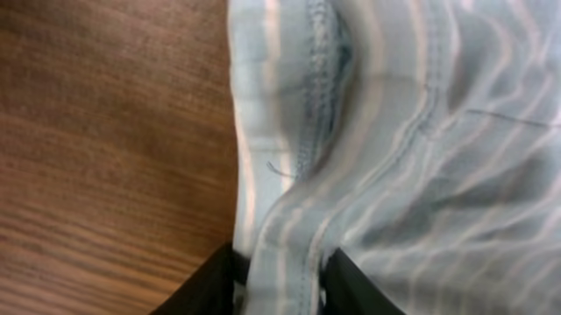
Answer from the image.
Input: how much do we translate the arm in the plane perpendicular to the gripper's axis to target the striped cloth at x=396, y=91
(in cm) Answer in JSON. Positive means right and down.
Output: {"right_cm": 3.0, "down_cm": -5.6}
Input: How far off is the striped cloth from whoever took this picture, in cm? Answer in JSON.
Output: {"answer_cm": 7.1}
